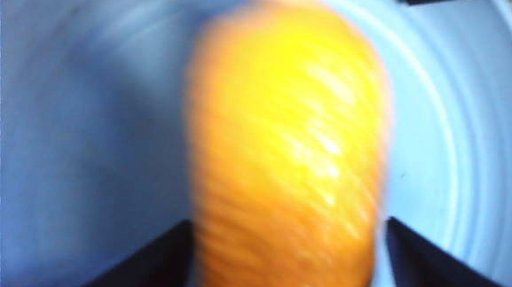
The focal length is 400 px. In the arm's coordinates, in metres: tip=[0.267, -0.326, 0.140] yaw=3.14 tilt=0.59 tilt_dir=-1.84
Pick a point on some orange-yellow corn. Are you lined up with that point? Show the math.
Orange-yellow corn: at (289, 178)
Where the gripper would land: (293, 229)
Gap right in the image ≈ -0.005 m
Gap up in the image ≈ 0.013 m
Image right, in the arm's axes = (cos(yaw), sin(yaw)) = (cos(3.14), sin(3.14)) = (-1.000, 0.002)
Image up, in the arm's axes = (-sin(yaw), cos(yaw)) = (-0.002, -1.000)
Move = gap right × image right + gap up × image up = -0.005 × (-1.000, 0.002) + 0.013 × (-0.002, -1.000) = (0.005, -0.013) m
Goal = tip + move = (0.267, -0.326) + (0.005, -0.013) = (0.272, -0.339) m
Length of the move = √(0.005² + (-0.013)²) = 0.014 m
Lined up (within 0.02 m)? 0.014 < 0.02, so yes
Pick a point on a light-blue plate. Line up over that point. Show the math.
Light-blue plate: at (90, 97)
Where the gripper would land: (293, 229)
Gap right in the image ≈ -0.065 m
Gap up in the image ≈ 0.042 m
Image right, in the arm's axes = (cos(yaw), sin(yaw)) = (cos(3.14), sin(3.14)) = (-1.000, 0.002)
Image up, in the arm's axes = (-sin(yaw), cos(yaw)) = (-0.002, -1.000)
Move = gap right × image right + gap up × image up = -0.065 × (-1.000, 0.002) + 0.042 × (-0.002, -1.000) = (0.065, -0.042) m
Goal = tip + move = (0.267, -0.326) + (0.065, -0.042) = (0.332, -0.368) m
Length of the move = √(0.065² + (-0.042)²) = 0.077 m
Lined up to begin with (within 0.02 m)? 0.077 ≥ 0.02, so no
